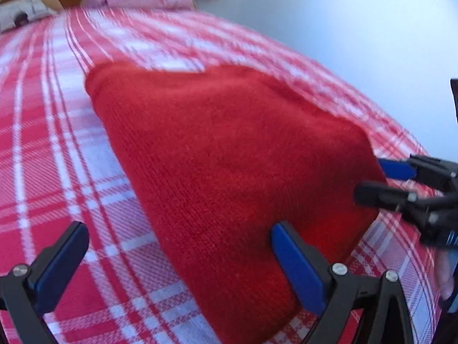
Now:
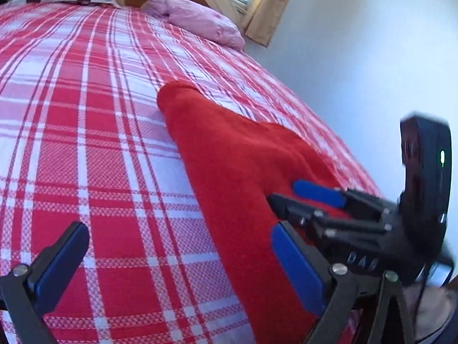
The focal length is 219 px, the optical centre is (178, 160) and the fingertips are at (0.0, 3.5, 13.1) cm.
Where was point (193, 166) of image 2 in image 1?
[118, 142]
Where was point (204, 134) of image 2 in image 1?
[122, 104]
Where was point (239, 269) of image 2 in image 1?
[179, 248]
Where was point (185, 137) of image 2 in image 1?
[106, 114]
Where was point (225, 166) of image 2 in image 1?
[151, 130]
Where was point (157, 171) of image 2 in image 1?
[89, 160]
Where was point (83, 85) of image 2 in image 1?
[17, 104]
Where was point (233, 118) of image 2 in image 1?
[157, 75]
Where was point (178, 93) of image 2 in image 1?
[98, 73]
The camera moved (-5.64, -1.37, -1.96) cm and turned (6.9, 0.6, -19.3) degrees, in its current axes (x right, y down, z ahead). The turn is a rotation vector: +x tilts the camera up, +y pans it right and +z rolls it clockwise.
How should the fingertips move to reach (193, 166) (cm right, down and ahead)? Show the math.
In image 1: (118, 142)
Lens distortion: small
Without the rotation = (118, 142) rotated by (-6.9, -0.6, 19.3) degrees = (121, 149)
Parallax in x = 121 - 193 = -72 px
Pixels from centre = 121 - 178 = -57 px
Depth = (focal length * move right - pixels from centre * move ahead) / parallax = (219 * (-5.64) - (-57) * (-1.96)) / (-72) = (-1235.16 - 111.72) / (-72) = -1346.88 / (-72) = 18.7 cm
Right of the camera = (x - centre x) * depth / focal length = (193 - 178) * 18.7 / 219 = 1.3 cm
Down from the camera = (y - centre y) * depth / focal length = (166 - 160) * 18.7 / 219 = 0.5 cm
From the fingertips = (right, down, depth) - fingertips = (1.3, 0.5, 18.7) - (0.0, 3.5, 13.1) = (1.3, -3.0, 5.6) cm
Would closing now pinch that exact spot? no
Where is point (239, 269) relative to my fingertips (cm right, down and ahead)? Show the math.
In image 1: (179, 248)
Lens distortion: too large to triangulate
Depth: about 12.2 cm
Right of the camera: about 3.8 cm
Down from the camera: about 6.8 cm
From the fingertips = (right, down, depth) - fingertips = (3.8, 6.8, 12.2) - (0.0, 3.5, 13.1) = (3.8, 3.3, -0.9) cm
Would closing now pinch that exact spot? no
